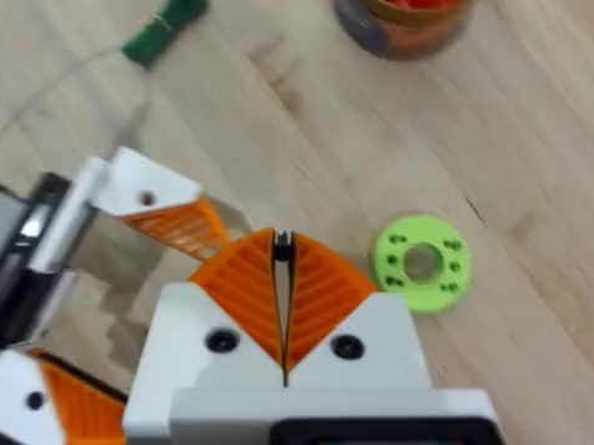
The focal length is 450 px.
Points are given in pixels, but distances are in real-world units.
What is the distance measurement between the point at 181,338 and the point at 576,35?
512mm

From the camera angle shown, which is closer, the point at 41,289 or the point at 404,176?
the point at 41,289

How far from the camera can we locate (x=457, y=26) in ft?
1.48

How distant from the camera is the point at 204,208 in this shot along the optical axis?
0.27 m

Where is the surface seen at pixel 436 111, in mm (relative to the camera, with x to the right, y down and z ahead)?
(138, -110, 456)

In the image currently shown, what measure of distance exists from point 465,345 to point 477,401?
380 millimetres

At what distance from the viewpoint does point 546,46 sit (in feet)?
1.52

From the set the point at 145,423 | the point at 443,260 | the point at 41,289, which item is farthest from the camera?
the point at 443,260

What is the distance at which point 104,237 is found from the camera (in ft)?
1.44

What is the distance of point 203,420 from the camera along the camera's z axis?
0.10m

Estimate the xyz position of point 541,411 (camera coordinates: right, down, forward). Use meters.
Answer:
(0.236, 0.183, 0.453)

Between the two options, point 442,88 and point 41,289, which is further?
point 442,88

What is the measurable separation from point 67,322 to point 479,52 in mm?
489

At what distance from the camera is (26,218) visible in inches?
9.38

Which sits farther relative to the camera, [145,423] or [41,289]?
[41,289]

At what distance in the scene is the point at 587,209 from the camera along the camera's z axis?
46.1 cm

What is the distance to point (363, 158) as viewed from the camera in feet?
1.48

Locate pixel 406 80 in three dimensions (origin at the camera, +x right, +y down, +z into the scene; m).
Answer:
(0.109, -0.142, 0.455)

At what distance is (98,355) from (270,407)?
1.302 ft

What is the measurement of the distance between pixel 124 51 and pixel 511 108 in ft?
1.27

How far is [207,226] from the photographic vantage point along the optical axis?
27.5 cm

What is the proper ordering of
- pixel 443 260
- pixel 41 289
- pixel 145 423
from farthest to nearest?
pixel 443 260 → pixel 41 289 → pixel 145 423

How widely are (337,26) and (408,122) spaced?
0.12 meters
